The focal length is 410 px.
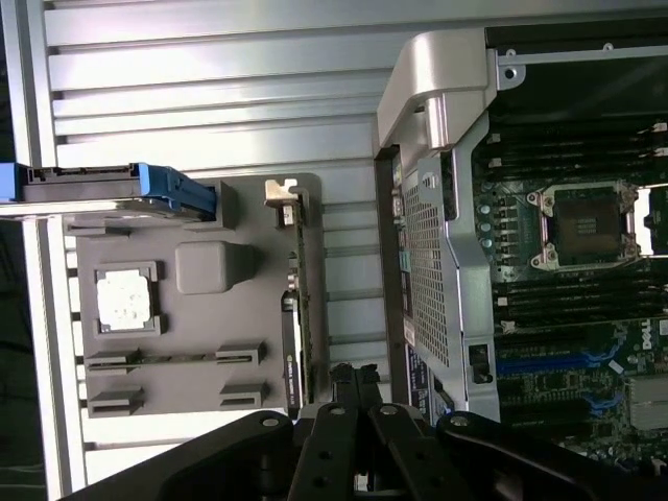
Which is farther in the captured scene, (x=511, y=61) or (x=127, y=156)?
(x=127, y=156)

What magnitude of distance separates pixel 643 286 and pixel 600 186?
97mm

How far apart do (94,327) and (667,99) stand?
1.643ft

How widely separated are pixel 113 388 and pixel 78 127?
240 mm

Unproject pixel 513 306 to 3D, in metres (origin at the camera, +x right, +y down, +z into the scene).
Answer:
(0.155, 0.044, 0.353)

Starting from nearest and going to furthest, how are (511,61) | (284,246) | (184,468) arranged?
1. (184,468)
2. (511,61)
3. (284,246)

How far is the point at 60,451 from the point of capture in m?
0.38

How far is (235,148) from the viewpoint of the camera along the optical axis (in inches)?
14.65

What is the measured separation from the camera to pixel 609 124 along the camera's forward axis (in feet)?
1.16

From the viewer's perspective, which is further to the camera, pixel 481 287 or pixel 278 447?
pixel 481 287

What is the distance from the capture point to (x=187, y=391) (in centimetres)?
37.0

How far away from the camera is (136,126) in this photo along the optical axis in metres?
0.37

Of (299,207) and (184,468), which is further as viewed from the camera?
(299,207)

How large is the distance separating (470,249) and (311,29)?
0.890 ft

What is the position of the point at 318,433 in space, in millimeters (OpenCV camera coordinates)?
(-3, 41, 94)

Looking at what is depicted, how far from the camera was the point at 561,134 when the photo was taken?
13.93 inches

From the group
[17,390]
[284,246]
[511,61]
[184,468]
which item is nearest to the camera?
[184,468]

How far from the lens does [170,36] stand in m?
0.37

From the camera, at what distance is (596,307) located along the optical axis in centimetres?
35.8

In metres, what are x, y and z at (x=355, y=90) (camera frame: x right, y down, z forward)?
(0.020, -0.150, 0.371)

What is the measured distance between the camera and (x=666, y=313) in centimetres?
35.3

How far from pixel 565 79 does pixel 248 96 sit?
25.4 centimetres

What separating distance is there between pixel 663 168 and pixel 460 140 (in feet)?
0.87
